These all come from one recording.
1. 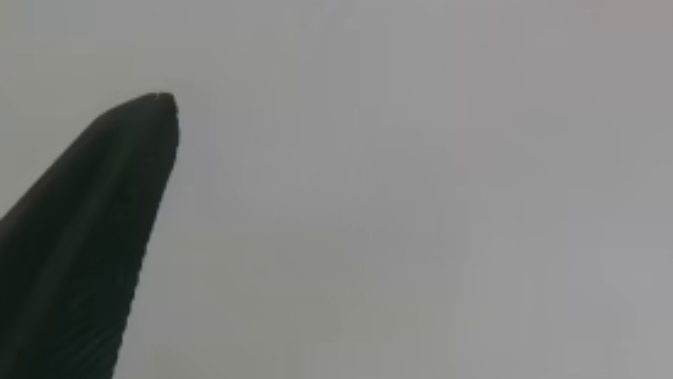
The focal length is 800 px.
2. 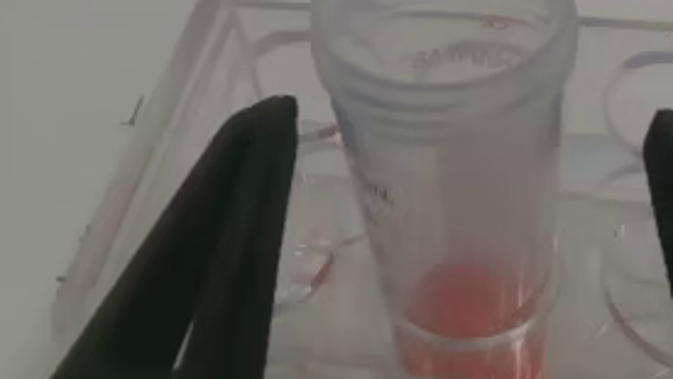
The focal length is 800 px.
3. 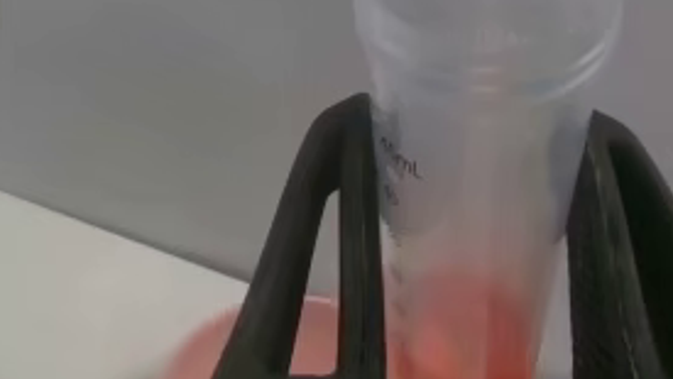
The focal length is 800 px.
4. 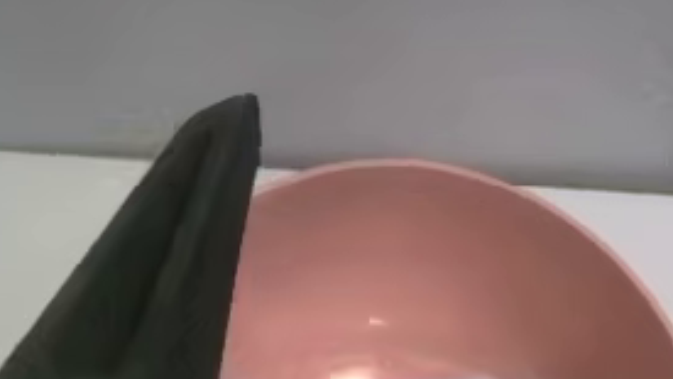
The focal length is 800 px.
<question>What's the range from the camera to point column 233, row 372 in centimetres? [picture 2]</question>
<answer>Roughly 9.4 centimeters.</answer>
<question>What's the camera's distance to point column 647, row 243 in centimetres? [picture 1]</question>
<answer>About 29.3 centimeters from the camera.</answer>
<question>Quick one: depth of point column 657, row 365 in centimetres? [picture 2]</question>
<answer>17.8 centimeters or so.</answer>
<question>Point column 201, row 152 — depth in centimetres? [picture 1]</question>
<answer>Roughly 33.3 centimeters from the viewpoint.</answer>
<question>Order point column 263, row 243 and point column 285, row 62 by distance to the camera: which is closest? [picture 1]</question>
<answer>The closer one is point column 263, row 243.</answer>
